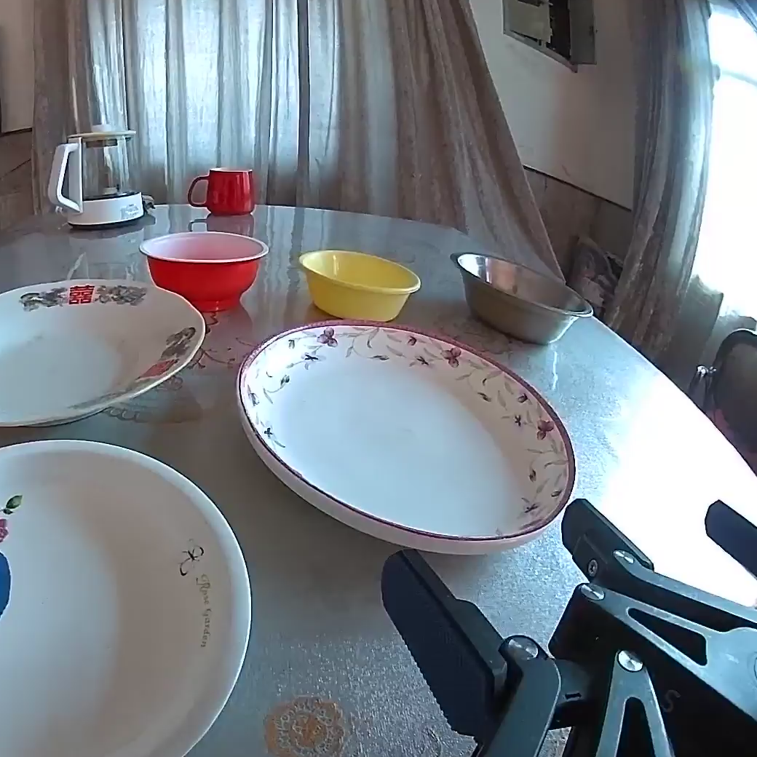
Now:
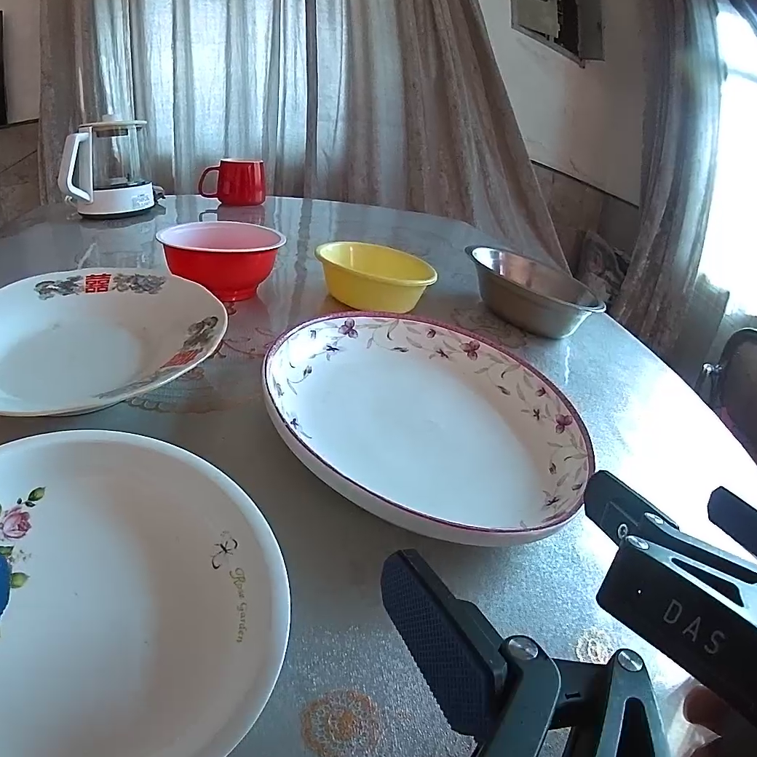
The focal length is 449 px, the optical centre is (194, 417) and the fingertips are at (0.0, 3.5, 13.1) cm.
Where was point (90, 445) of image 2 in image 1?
[64, 455]
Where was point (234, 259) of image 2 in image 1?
[215, 269]
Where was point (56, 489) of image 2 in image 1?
[32, 497]
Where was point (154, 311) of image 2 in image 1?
[134, 322]
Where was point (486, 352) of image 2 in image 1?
[467, 359]
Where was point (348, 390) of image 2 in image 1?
[325, 399]
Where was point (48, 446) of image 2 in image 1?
[24, 456]
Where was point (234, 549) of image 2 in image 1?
[200, 557]
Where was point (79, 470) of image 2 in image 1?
[53, 479]
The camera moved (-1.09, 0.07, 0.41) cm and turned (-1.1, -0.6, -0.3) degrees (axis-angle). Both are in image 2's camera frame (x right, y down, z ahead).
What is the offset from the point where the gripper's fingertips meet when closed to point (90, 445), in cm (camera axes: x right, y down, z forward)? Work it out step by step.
Same point in image 1: (64, 455)
Lens distortion: too large to triangulate
Depth by eye ≈ 18.7 cm
Right of the camera = (x - centre x) * depth / focal length = (90 - 194) * 18.7 / 449 = -4.3 cm
Down from the camera = (y - centre y) * depth / focal length = (445 - 417) * 18.7 / 449 = 1.2 cm
From the fingertips = (right, down, depth) - fingertips = (-4.3, 1.2, 18.7) - (0.0, 3.5, 13.1) = (-4.3, -2.3, 5.6) cm
If I closed now, would that point be between the fingertips? no
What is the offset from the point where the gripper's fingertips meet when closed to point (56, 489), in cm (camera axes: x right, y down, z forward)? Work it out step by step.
Same point in image 1: (32, 497)
Lens distortion: too large to triangulate
Depth by eye ≈ 18.7 cm
Right of the camera ≈ -6.0 cm
Down from the camera ≈ 3.1 cm
From the fingertips = (right, down, depth) - fingertips = (-6.0, 3.1, 18.7) - (0.0, 3.5, 13.1) = (-6.0, -0.4, 5.6) cm
If I closed now, would that point be between the fingertips? no
